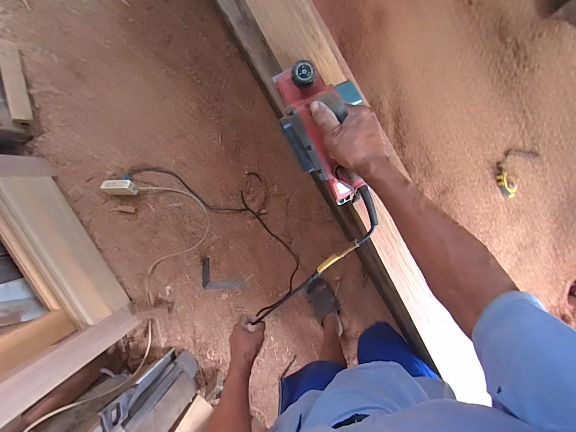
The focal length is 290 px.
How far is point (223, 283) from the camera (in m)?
1.248
